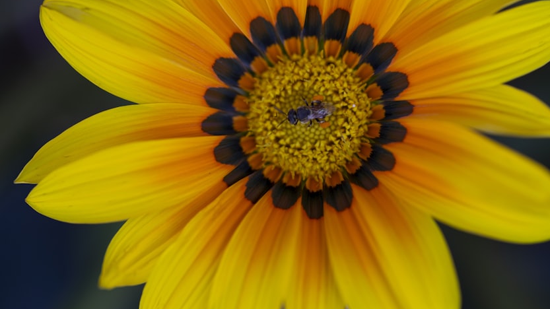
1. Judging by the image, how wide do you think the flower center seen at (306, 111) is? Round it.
Roughly 0.03 meters.
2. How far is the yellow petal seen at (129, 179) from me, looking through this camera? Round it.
Roughly 0.10 meters.
